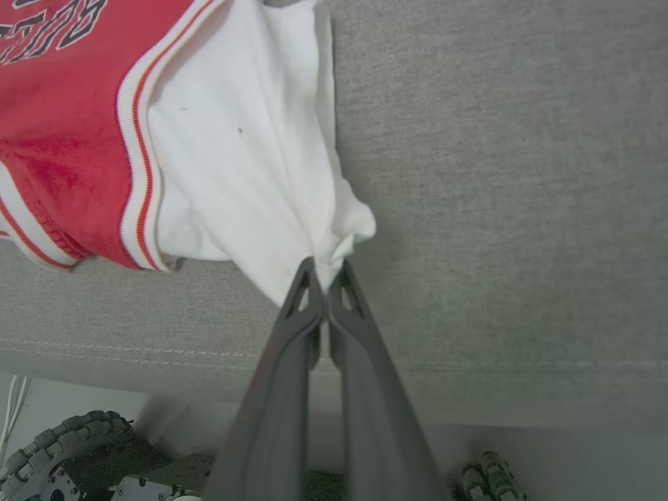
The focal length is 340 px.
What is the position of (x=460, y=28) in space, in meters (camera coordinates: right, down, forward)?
(0.047, -0.082, 0.124)

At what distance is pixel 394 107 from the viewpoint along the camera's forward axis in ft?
0.417

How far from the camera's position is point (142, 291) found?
0.531 ft

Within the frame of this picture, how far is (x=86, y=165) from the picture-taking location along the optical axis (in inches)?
6.23

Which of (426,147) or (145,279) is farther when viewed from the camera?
(145,279)

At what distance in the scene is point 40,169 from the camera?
16.2 centimetres

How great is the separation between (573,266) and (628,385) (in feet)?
0.131

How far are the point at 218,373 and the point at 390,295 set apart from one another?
0.276 feet

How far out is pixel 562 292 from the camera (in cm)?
10.9

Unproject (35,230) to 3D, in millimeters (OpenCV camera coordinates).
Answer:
(-149, -10, 160)

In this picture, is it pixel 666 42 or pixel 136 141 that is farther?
pixel 136 141

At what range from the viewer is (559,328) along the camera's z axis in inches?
4.26

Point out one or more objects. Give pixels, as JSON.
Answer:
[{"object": "white cable", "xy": [8, 418]}, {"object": "ribbed wheel", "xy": [65, 445]}]

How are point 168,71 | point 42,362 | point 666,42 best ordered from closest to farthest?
point 666,42
point 168,71
point 42,362

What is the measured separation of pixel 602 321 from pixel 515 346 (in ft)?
0.085

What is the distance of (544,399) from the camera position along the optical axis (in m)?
0.111

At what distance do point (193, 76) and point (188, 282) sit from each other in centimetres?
9.1

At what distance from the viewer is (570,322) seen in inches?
4.23
